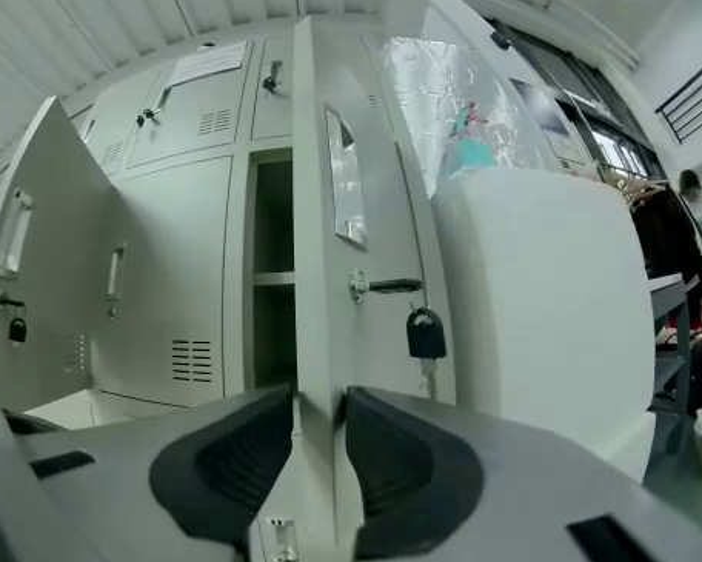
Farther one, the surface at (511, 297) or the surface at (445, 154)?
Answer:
The surface at (445, 154).
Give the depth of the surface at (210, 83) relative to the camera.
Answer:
Around 38 cm.
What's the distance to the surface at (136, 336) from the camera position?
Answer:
Around 28 cm.
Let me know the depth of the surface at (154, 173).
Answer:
Around 33 cm.
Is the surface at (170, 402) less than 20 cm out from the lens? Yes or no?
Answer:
No.
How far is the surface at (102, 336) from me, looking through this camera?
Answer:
Around 27 cm.
